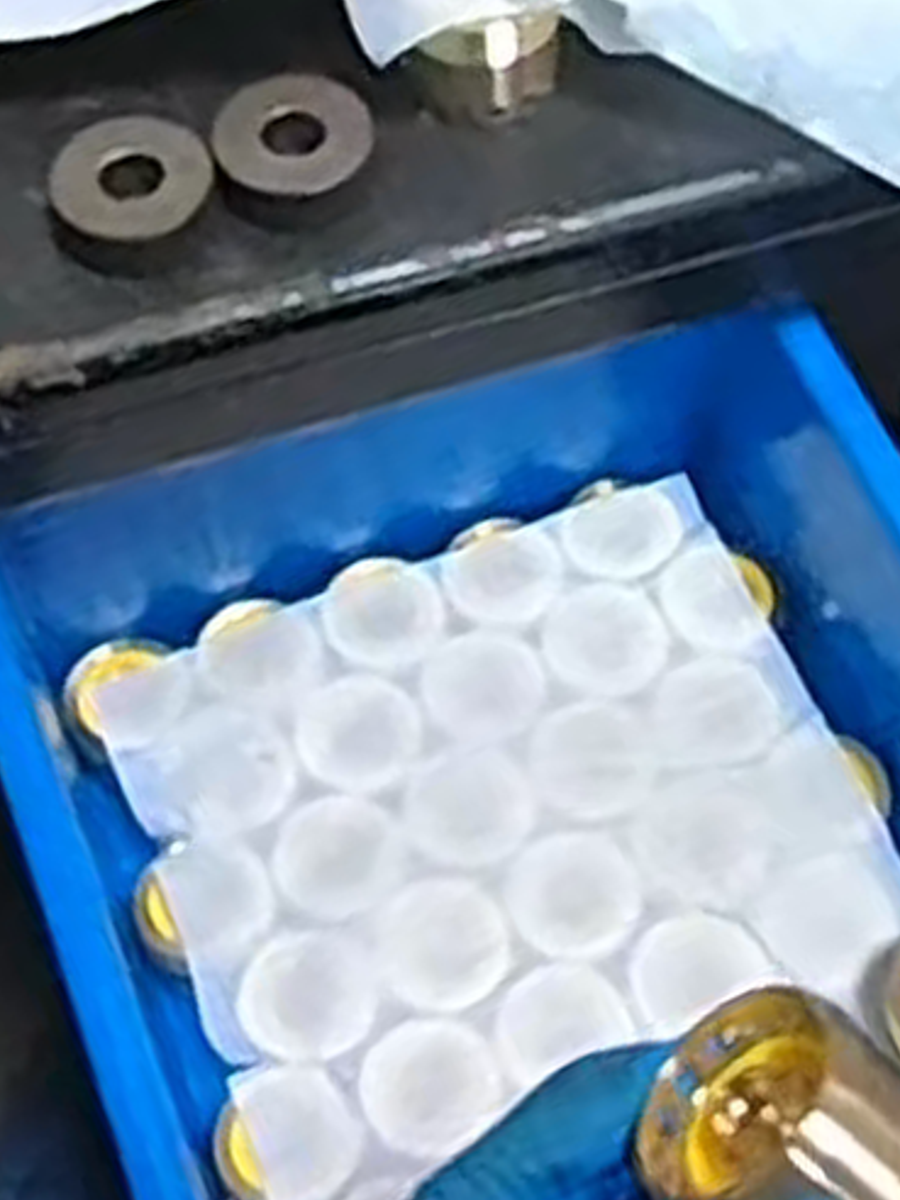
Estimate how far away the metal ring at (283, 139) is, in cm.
48.7
